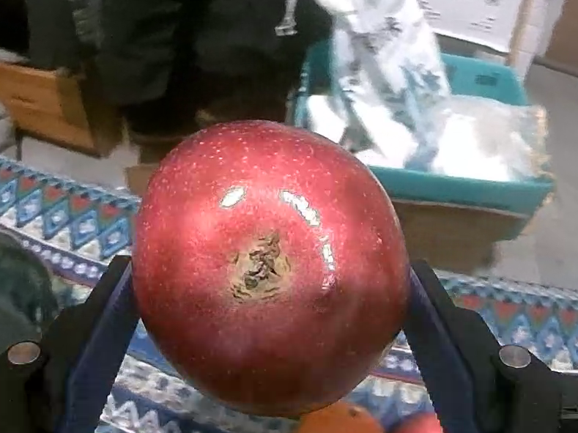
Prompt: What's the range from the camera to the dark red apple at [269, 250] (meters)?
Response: I'd say 0.087 meters.

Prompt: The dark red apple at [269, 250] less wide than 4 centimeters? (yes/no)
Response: no

